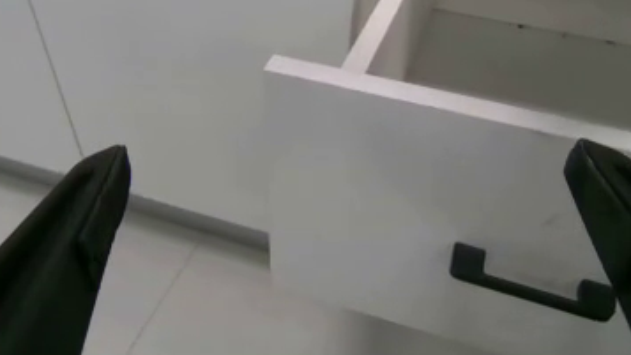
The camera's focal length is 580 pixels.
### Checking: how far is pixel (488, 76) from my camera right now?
640 millimeters.

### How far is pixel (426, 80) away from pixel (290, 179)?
305 millimeters.

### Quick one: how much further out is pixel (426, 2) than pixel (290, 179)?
252 millimeters.

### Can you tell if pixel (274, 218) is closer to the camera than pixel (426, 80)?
Yep.

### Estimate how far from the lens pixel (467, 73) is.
642 millimeters.

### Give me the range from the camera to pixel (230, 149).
707 millimeters.

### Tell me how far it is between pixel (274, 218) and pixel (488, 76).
347 millimeters.

